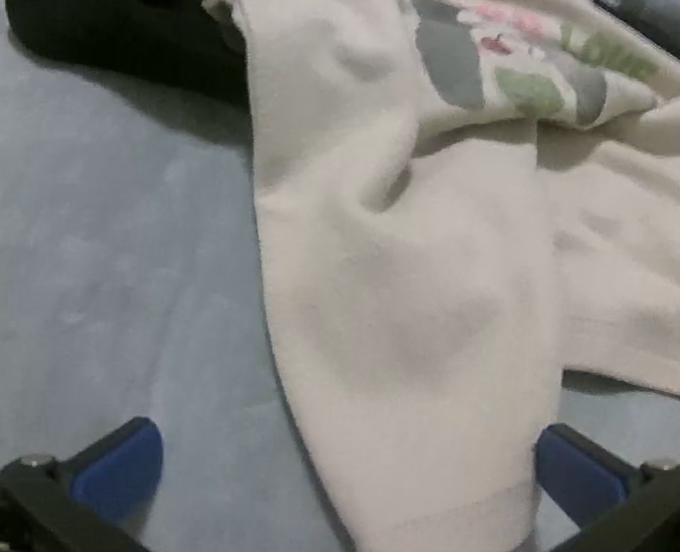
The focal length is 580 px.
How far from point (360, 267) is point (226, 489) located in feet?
0.244

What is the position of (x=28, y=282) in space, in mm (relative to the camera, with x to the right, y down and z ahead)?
(-93, 1, 155)

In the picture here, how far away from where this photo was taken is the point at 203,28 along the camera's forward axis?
0.218 metres

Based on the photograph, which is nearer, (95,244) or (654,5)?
(95,244)

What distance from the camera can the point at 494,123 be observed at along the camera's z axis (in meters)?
0.229

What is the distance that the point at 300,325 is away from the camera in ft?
0.538

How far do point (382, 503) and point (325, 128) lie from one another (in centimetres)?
12.5

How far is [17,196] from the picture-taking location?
0.171 meters

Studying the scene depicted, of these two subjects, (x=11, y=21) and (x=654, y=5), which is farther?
(x=654, y=5)

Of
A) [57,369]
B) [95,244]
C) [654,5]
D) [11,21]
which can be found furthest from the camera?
[654,5]

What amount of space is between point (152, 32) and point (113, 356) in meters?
0.135

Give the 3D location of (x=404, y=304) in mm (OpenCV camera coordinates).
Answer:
(19, 8, 165)

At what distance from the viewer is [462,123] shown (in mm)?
220

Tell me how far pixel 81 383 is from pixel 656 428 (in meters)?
0.188

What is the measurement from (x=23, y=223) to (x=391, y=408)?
128 millimetres

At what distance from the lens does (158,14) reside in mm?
214

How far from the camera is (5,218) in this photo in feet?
0.542

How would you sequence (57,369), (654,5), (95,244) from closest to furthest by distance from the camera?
(57,369) → (95,244) → (654,5)

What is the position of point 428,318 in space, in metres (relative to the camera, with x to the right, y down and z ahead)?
(0.025, 0.012, 0.164)

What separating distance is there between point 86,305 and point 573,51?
31.3 cm

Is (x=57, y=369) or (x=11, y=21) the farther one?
(x=11, y=21)

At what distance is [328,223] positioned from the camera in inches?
7.04

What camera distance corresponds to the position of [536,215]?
19.5 cm
